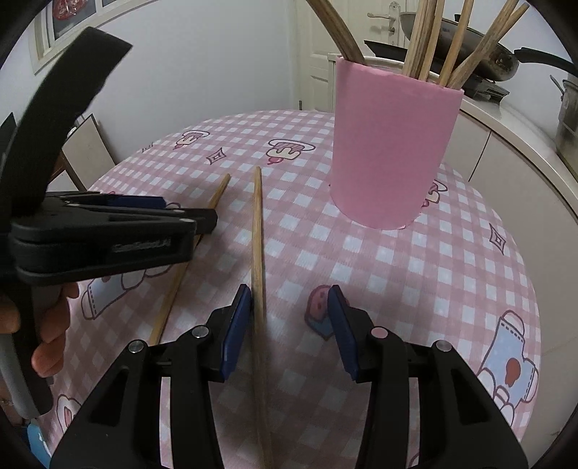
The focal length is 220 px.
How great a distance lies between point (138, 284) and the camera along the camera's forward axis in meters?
0.134

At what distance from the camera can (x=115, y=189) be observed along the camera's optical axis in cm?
21.5

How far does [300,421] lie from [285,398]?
15 millimetres

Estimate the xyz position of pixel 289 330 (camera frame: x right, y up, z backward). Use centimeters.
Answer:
(0.1, -5.2, -11.4)

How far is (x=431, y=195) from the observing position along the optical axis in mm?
170

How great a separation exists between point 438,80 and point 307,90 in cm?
148.1

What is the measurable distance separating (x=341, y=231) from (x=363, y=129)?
0.237 feet

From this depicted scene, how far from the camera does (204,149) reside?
0.784 ft

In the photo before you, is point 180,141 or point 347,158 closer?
point 347,158

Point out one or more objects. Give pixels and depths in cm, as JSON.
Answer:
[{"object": "pink cup", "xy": [390, 152], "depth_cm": 10.4}]

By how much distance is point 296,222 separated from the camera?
16.0 cm

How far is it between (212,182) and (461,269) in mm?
221

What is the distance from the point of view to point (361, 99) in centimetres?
9.2

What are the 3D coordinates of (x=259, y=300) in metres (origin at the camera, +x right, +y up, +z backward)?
(-0.016, -0.037, -0.124)

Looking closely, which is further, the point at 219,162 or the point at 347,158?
the point at 219,162

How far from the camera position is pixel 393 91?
0.078 meters

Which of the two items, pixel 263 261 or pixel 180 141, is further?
pixel 180 141

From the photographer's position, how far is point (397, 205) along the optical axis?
13.3 cm
